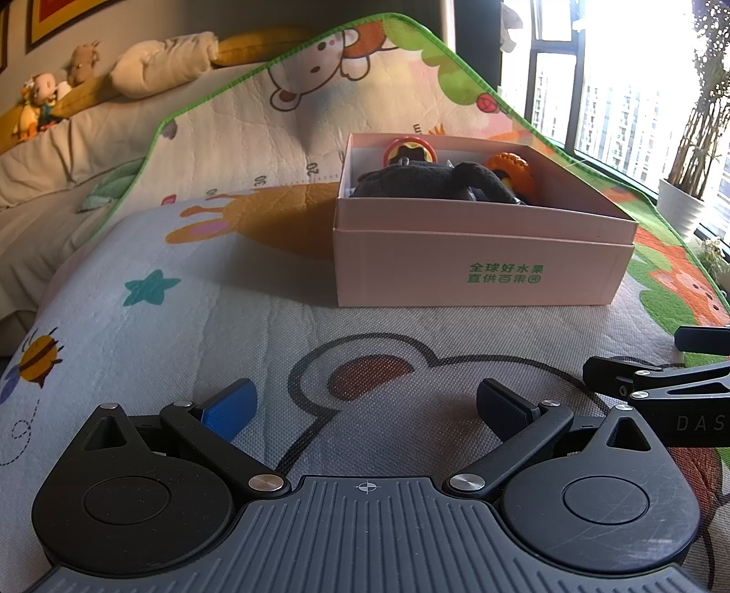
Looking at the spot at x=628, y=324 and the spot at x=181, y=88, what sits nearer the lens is the spot at x=628, y=324.
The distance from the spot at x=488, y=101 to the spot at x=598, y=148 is 95 inches.
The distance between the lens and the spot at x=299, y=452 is 5 inches.
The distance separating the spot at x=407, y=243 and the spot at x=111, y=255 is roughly 11 inches.
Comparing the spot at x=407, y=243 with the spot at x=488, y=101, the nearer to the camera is the spot at x=407, y=243.
